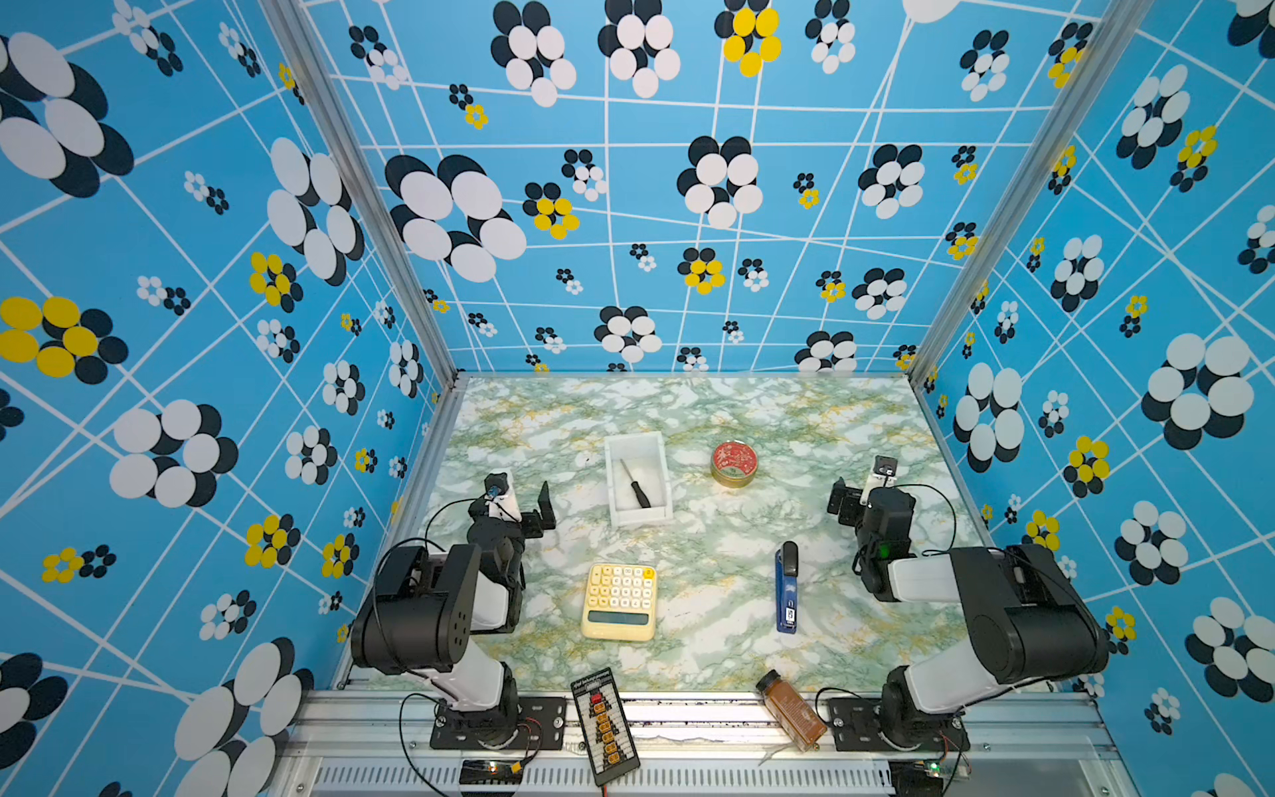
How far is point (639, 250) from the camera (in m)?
1.016
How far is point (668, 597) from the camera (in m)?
0.878
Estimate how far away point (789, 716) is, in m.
0.723
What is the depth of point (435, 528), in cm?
96.8
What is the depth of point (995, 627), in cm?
46.6
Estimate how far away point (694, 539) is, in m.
0.952
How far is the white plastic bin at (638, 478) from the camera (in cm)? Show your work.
Edge pixels: (610, 480), (667, 475)
Physical span ~ 12.4 cm
Span in the image = sqrt((667 - 610)**2 + (480 - 475)**2) = 57 px
Focal length ~ 490 px
Depth = focal length * physical span / span in the image = 490 * 12.4 / 57 = 106.6 cm
